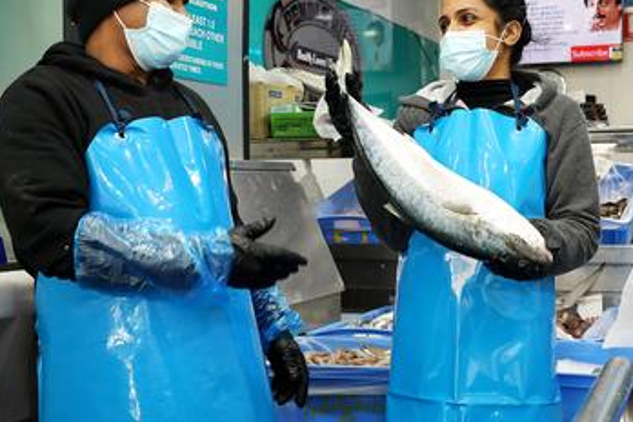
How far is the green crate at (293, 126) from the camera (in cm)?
346.3
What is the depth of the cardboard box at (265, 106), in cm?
348.2
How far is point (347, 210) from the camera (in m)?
3.262
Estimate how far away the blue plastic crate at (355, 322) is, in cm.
228.7
